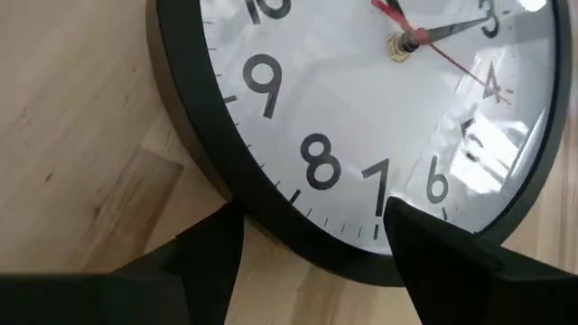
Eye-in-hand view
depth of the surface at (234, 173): 4 in.
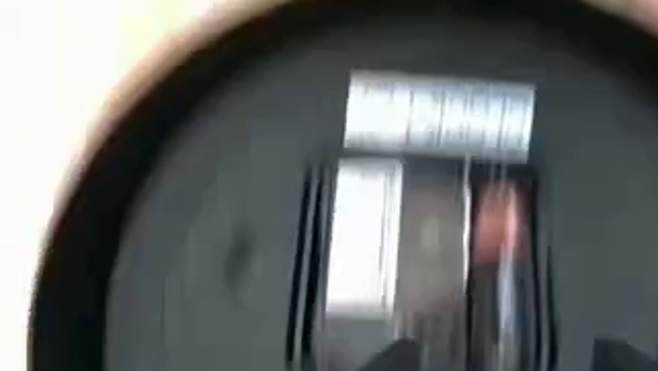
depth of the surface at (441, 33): 10 in.
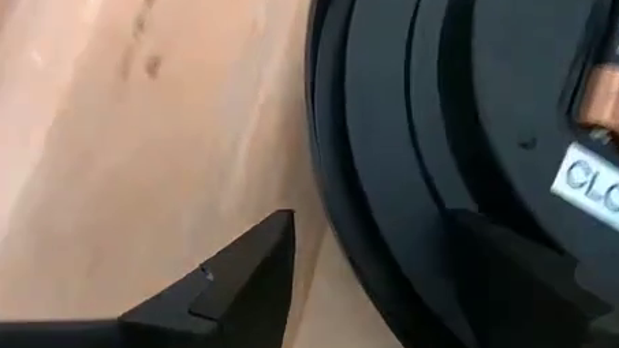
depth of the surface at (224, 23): 6 in.
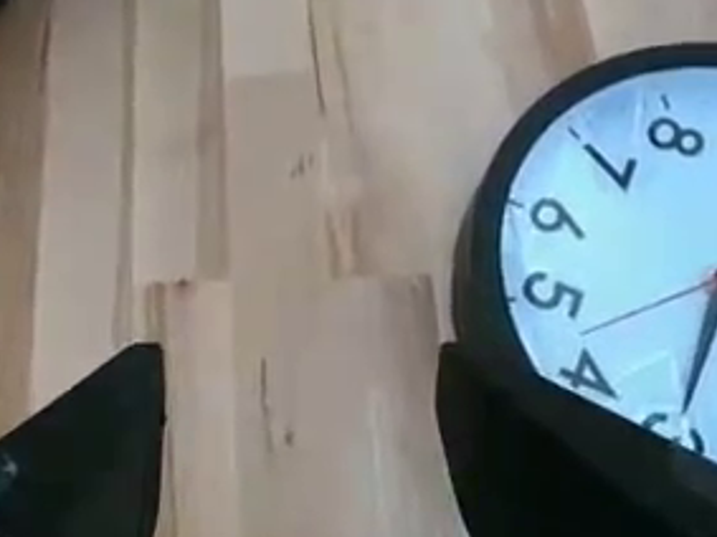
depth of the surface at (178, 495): 13 in.
